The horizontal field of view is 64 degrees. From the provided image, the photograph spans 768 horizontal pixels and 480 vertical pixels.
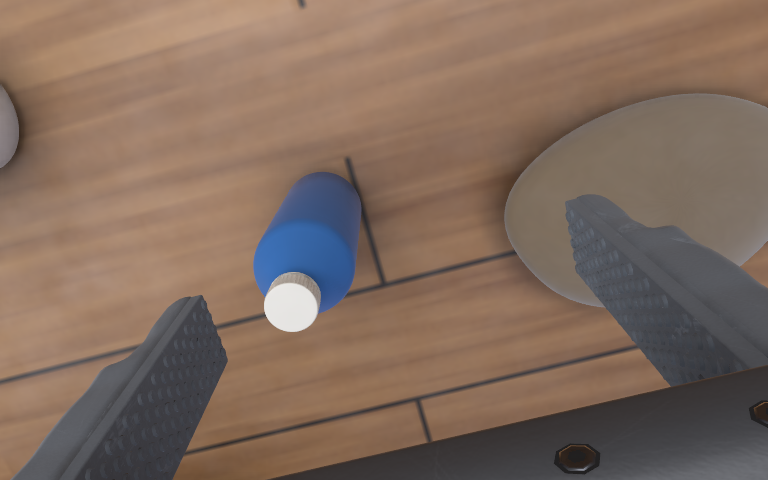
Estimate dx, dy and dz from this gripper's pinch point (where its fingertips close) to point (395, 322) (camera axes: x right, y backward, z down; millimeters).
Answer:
(10, -417, 68)

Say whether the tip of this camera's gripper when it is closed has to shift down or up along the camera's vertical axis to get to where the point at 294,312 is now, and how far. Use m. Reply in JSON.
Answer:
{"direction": "down", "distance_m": 0.029}

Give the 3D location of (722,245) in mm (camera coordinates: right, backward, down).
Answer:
(287, -517, 5)

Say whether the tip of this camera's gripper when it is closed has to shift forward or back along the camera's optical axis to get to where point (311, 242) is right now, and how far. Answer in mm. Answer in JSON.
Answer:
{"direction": "forward", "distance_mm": 208}

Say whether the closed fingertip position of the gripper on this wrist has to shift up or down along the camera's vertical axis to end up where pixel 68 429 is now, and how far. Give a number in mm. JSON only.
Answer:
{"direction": "down", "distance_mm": 25}

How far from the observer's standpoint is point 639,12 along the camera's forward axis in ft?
1.68

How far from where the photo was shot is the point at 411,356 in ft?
2.02

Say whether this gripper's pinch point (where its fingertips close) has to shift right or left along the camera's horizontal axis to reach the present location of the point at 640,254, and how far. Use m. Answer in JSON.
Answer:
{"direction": "right", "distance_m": 0.054}

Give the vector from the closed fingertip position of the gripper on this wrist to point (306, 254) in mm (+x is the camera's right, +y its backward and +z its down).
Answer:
(-51, -202, -4)

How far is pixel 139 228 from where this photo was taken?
0.57 meters

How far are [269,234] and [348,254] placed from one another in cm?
5.4

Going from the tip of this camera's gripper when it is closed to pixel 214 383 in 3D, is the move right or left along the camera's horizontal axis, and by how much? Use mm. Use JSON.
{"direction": "left", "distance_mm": 51}

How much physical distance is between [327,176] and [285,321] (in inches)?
7.98

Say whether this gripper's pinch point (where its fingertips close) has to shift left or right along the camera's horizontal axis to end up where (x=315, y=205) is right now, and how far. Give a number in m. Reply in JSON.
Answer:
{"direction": "left", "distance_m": 0.051}

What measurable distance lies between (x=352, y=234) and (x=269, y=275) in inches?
3.08

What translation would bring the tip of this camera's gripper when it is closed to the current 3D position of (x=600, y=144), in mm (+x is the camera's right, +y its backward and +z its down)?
(174, -309, -91)

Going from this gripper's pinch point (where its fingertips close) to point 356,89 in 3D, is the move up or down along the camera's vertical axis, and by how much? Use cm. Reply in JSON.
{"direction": "up", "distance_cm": 14.4}

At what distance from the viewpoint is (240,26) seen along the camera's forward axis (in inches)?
20.26

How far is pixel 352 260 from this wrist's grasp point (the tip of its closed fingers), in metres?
0.23

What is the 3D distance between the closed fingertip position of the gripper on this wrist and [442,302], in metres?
0.42
